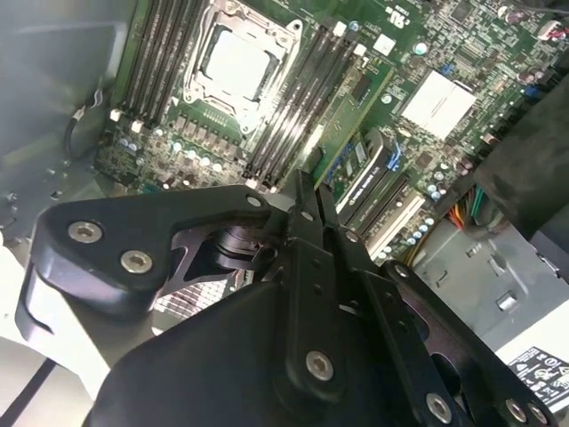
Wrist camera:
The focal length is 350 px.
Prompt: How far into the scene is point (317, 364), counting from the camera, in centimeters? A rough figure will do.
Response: The depth is 7 cm.

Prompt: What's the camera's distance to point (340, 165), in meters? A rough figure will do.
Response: Maybe 0.31 m.

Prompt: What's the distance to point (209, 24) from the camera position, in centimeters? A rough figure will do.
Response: 27 cm.

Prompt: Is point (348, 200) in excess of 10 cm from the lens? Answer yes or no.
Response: yes

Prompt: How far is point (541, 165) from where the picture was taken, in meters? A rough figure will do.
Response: Point (541, 165) sits about 0.23 m away.

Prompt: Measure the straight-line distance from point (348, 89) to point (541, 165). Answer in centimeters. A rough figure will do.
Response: Roughly 15 cm in a straight line.

